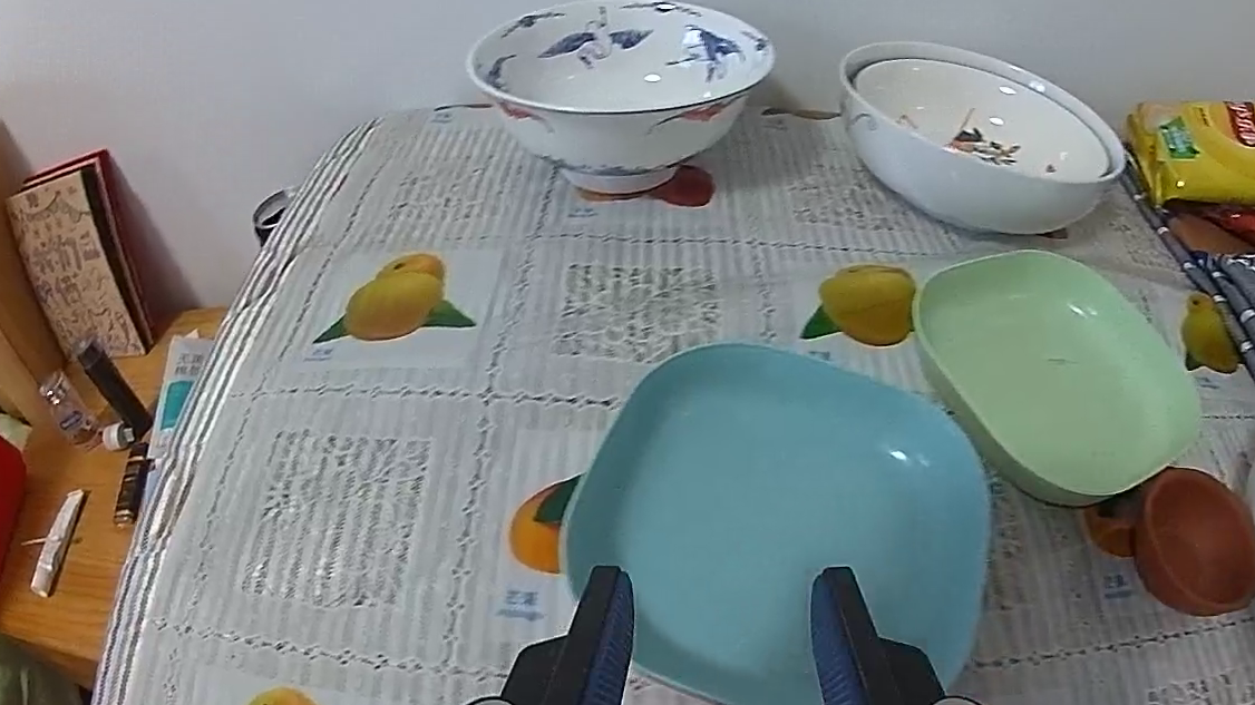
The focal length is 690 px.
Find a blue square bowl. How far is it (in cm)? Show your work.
Location: (747, 471)
Opposite edges: (590, 470), (980, 604)
Apparent size = sqrt((980 - 590)^2 + (604 - 470)^2) = 412 px
Physical size ≈ 14.5 cm
Distance from the camera = focal length * physical size / apparent size = 690 * 14.5 / 412 = 24.3 cm
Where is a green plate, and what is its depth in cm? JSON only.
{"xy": [1051, 370], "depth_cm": 33.2}
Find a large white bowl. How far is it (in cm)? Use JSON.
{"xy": [618, 88], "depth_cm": 43.7}
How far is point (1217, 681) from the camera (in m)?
0.229
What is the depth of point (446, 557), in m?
0.246
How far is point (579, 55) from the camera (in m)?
0.422
